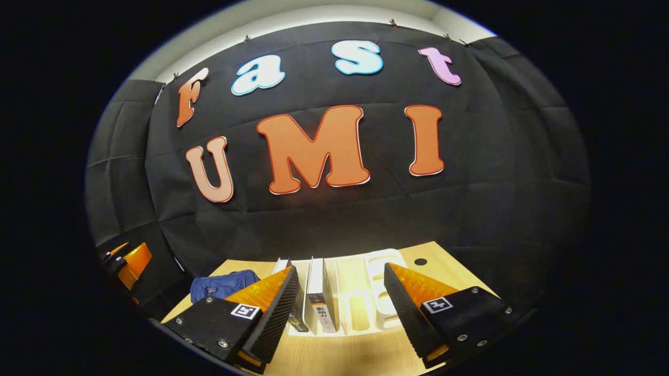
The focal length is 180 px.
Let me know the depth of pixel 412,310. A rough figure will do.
That's 7 centimeters.

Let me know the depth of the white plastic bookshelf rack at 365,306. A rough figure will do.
That's 39 centimeters.

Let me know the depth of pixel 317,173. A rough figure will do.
That's 57 centimeters.

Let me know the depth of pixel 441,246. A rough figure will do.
That's 70 centimeters.

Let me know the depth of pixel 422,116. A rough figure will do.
That's 51 centimeters.

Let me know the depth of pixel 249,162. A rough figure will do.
That's 56 centimeters.

